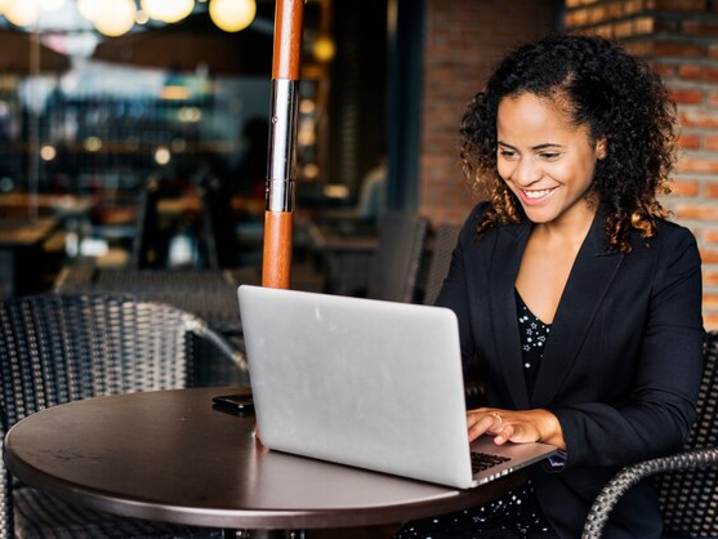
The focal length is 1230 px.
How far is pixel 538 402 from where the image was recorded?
2.43 m

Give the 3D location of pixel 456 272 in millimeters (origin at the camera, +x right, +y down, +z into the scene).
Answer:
(215, 7, 2689)

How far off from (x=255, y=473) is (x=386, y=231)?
3.32 meters

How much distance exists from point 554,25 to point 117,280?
15.1ft

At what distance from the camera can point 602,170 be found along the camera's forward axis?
2.52 metres

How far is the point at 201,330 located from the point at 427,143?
5233 mm

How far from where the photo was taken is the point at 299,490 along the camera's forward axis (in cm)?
183

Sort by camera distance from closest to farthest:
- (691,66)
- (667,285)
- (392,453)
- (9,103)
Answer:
(392,453), (667,285), (691,66), (9,103)

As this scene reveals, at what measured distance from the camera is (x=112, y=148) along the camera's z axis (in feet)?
30.4

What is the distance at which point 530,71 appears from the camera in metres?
2.45

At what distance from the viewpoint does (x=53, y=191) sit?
9.25 meters

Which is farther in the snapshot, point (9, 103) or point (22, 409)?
point (9, 103)

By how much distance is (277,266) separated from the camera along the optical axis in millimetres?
2234

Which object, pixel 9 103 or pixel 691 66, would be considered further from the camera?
pixel 9 103

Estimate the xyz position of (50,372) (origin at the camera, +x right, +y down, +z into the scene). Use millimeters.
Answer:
(-785, 261, 3125)

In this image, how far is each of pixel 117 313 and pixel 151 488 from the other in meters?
1.39

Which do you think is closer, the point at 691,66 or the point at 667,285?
the point at 667,285

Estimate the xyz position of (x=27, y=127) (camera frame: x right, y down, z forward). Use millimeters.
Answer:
(-2483, -1067, 9189)

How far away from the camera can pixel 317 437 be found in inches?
76.3

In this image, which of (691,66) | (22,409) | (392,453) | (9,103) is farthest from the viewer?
(9,103)

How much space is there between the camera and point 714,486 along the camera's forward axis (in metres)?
2.90

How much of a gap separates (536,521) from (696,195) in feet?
7.27

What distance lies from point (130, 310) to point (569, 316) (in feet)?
4.14
